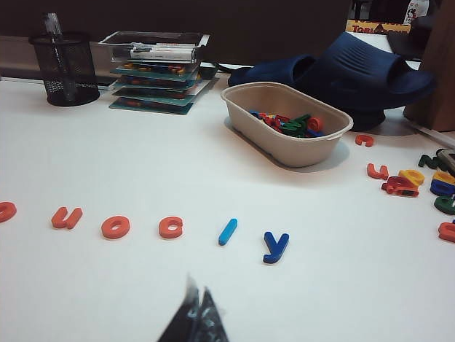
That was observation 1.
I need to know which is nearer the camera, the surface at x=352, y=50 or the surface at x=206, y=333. The surface at x=206, y=333.
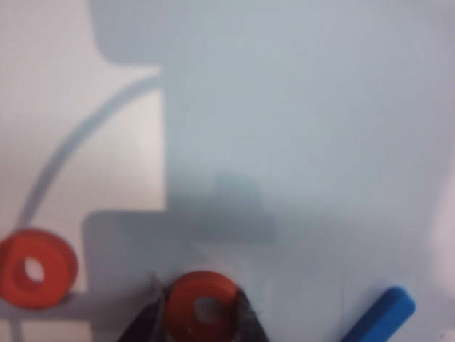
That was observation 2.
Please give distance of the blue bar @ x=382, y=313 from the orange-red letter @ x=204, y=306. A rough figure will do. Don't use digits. Two inches.
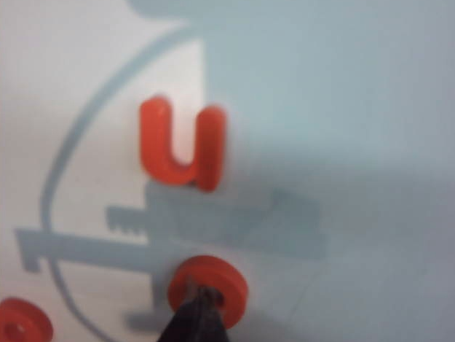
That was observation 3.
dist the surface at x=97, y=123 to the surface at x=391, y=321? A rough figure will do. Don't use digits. Four inches.
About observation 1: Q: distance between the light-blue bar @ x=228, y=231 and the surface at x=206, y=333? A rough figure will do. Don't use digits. Nine inches.
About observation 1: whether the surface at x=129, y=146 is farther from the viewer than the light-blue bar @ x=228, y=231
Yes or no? Yes.
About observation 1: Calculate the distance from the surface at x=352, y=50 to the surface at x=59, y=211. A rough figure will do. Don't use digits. Seventeen inches.
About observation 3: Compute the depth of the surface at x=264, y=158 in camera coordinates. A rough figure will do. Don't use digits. Three inches.
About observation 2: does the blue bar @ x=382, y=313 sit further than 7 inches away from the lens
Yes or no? No.
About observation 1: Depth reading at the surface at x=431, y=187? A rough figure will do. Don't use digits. Fifteen inches.
